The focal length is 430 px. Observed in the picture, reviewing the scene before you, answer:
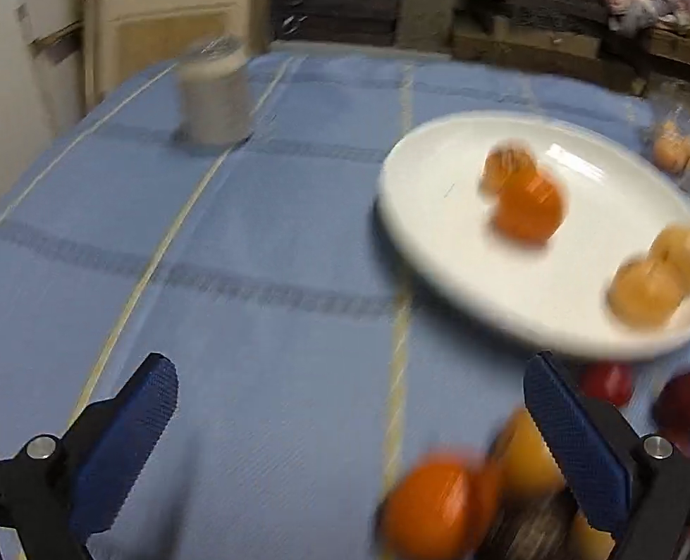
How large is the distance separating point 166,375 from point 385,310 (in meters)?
0.154

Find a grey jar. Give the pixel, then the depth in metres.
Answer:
(213, 99), 0.326 metres

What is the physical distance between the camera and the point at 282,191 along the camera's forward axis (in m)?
0.322

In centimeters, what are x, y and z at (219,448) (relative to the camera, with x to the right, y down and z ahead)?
(-5.8, 8.0, 18.6)

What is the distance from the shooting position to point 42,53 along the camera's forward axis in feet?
3.240

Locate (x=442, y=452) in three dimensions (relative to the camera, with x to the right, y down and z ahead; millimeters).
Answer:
(45, 81, 188)

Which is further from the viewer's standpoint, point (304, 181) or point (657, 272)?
point (304, 181)

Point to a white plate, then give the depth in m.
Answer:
[420,204], 0.293 m

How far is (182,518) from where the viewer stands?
0.161 metres

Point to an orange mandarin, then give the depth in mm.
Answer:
(527, 208), 262 mm

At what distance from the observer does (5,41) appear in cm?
82.6

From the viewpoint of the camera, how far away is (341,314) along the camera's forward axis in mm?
244

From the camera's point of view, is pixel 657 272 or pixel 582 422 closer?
pixel 582 422

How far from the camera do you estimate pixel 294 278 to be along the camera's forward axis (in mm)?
262

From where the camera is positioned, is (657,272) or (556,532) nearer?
(556,532)

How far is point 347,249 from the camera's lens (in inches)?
11.03

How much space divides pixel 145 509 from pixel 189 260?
15.9 centimetres

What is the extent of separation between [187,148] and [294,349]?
0.239 m

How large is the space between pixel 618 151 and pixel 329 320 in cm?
30.1

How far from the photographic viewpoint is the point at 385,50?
1.192 metres
